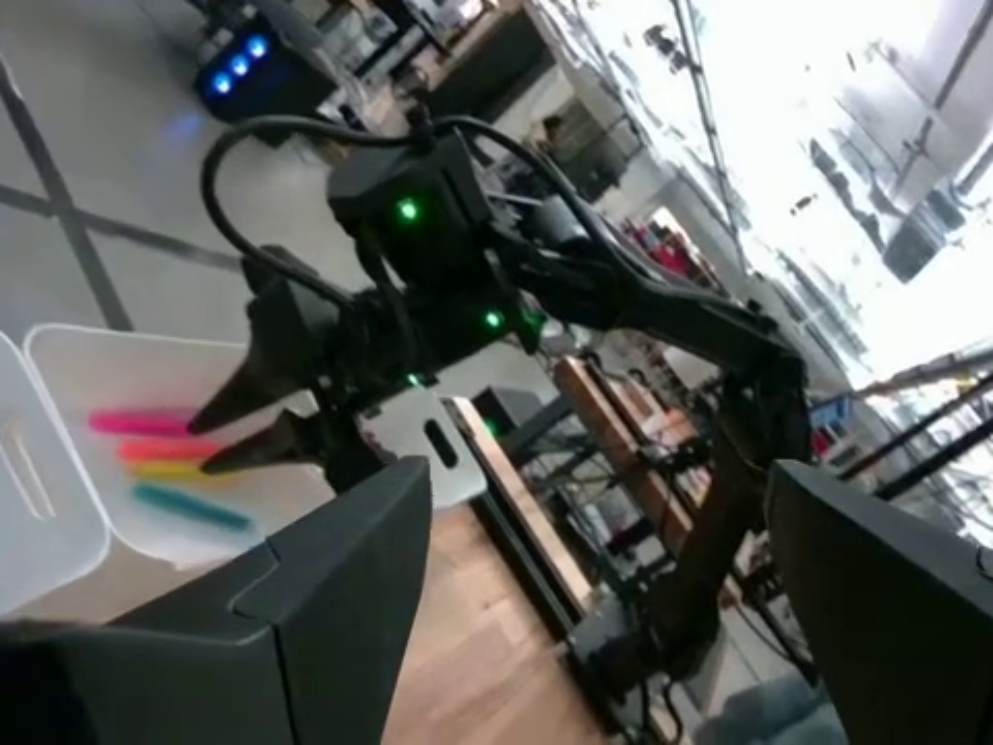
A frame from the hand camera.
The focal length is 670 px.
**Question:** Is the fingertip distance to the pink-capped marker at (x=154, y=423) shorter than 880mm?
Options: Yes | No
**Answer:** Yes

